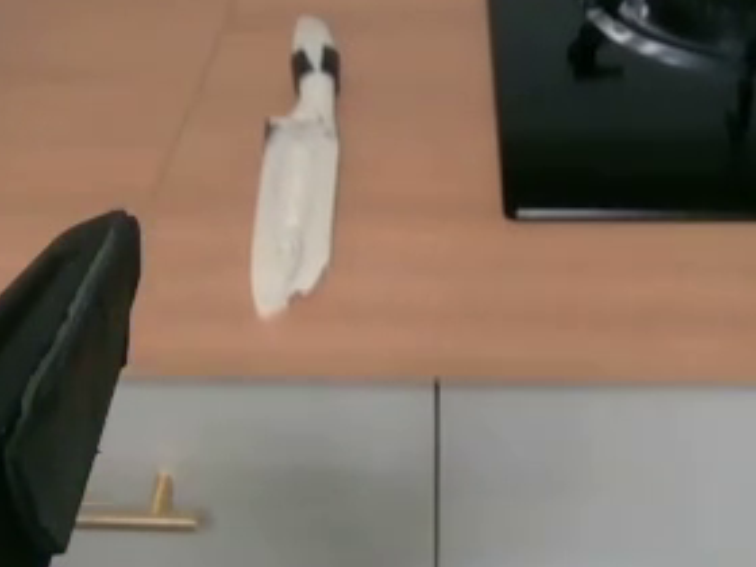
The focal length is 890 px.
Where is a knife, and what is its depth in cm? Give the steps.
Pixel: (292, 198)
Opposite edges: (260, 164), (338, 172)
Span in the image = sqrt((338 - 260)^2 + (172 - 164)^2) = 78 px
Real span: about 4.6 cm
Depth = focal length * real span / span in the image = 890 * 4.6 / 78 = 52.5 cm
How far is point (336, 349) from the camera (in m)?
0.42
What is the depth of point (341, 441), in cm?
49.6
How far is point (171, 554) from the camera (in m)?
0.61
